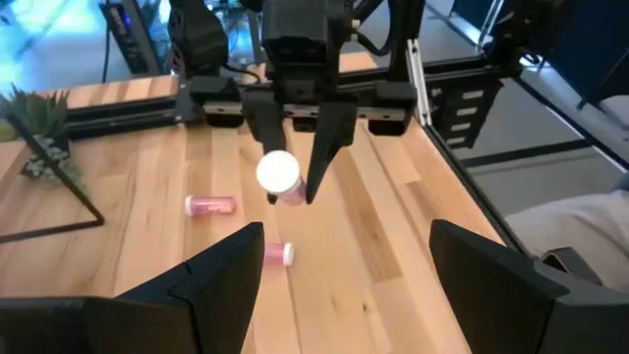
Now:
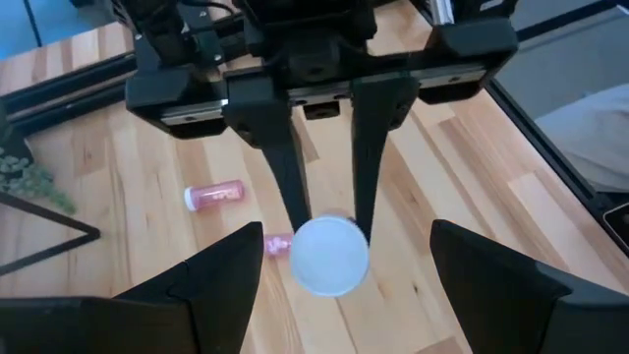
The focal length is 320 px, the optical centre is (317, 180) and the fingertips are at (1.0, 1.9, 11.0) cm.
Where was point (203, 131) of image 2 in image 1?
[226, 124]
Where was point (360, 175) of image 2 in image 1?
[315, 163]
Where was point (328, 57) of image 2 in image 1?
[308, 85]
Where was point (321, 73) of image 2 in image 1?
[303, 94]
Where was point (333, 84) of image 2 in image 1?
[311, 106]
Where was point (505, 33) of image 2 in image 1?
[410, 90]
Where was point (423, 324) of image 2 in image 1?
[366, 340]
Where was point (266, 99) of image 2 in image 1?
[269, 100]
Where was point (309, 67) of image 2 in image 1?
[296, 88]
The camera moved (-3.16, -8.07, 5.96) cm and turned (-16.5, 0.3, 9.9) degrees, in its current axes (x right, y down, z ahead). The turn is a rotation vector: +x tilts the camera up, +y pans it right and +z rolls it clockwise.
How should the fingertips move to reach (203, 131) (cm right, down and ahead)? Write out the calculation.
In image 1: (226, 124)
Lens distortion: small
Without the rotation = (226, 124) rotated by (16.5, -0.3, -9.9) degrees = (198, 40)
Disparity in y = 40 - 131 = -91 px
Pixels from centre = 40 - 180 = -140 px
Depth = (focal length * move down - pixels from centre * move ahead) / disparity = (320 * (-8.07) - (-140) * 5.96) / (-91) = (-2582.4 - (-834.4)) / (-91) = -1748 / (-91) = 19.2 cm
Right of the camera = (x - centre x) * depth / focal length = (203 - 317) * 19.2 / 320 = -6.8 cm
Down from the camera = (y - centre y) * depth / focal length = (131 - 180) * 19.2 / 320 = -2.9 cm
From the fingertips = (right, down, depth) - fingertips = (-6.8, -2.9, 19.2) - (1.0, 1.9, 11.0) = (-7.8, -4.8, 8.2) cm
Between the fingers? no
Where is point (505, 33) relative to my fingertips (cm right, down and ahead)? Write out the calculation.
In image 1: (410, 90)
Lens distortion: small
Without the rotation = (410, 90) rotated by (16.5, -0.3, -9.9) degrees = (394, -39)
Disparity in x = 394 - 505 = -111 px
Pixels from centre = 394 - 317 = 77 px
Depth = (focal length * move right - pixels from centre * move ahead) / disparity = (320 * (-3.16) - 77 * 5.96) / (-111) = (-1011.2 - 458.92) / (-111) = -1470.12 / (-111) = 13.2 cm
Right of the camera = (x - centre x) * depth / focal length = (505 - 317) * 13.2 / 320 = 7.8 cm
Down from the camera = (y - centre y) * depth / focal length = (33 - 180) * 13.2 / 320 = -6.1 cm
From the fingertips = (right, down, depth) - fingertips = (7.8, -6.1, 13.2) - (1.0, 1.9, 11.0) = (6.8, -8.0, 2.2) cm
Between the fingers? no
